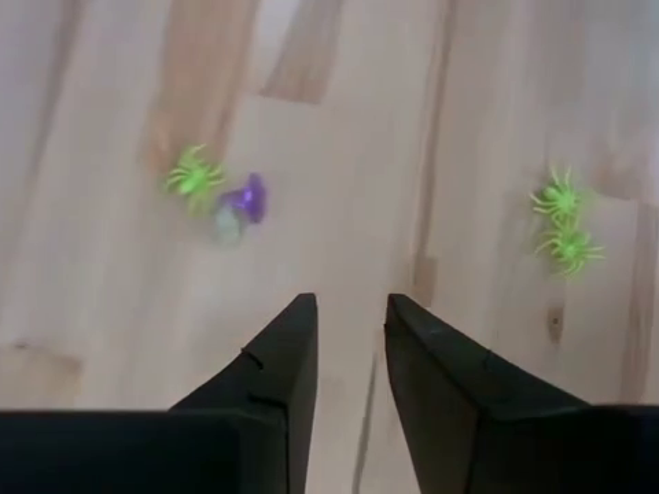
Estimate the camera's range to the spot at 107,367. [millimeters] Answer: 201 millimeters
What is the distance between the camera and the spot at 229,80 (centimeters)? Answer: 22.1 centimeters
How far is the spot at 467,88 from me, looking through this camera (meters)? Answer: 0.228 meters
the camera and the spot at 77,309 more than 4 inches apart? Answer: Yes
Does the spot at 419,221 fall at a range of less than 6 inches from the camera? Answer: No
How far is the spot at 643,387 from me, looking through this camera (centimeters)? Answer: 21.4 centimeters
